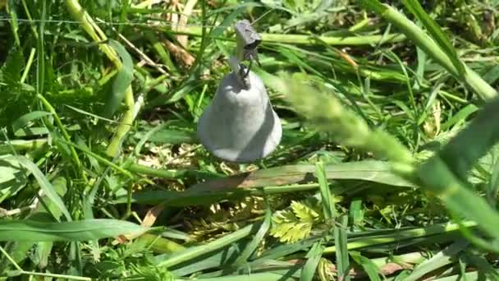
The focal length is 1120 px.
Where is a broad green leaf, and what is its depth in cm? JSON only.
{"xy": [305, 175], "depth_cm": 79.7}
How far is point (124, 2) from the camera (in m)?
0.844
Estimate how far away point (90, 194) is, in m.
0.778
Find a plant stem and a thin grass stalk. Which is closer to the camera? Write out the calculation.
Plant stem: at (64, 135), depth ≈ 77.5 cm
Thin grass stalk: at (307, 38), depth ≈ 91.2 cm
Depths: 77.5 < 91.2
Answer: plant stem
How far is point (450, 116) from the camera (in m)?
0.865
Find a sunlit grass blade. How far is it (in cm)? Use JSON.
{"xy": [206, 247], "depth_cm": 77.0}
